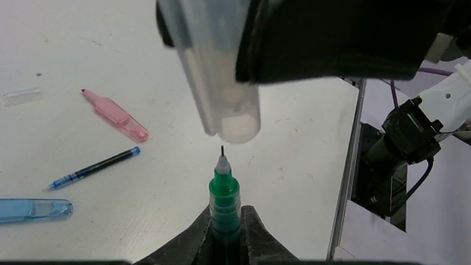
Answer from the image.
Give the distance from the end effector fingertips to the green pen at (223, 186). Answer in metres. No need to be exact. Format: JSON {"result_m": 0.06}
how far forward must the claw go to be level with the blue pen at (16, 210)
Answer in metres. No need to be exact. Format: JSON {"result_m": 0.09}
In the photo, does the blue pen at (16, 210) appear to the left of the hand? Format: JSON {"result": true}
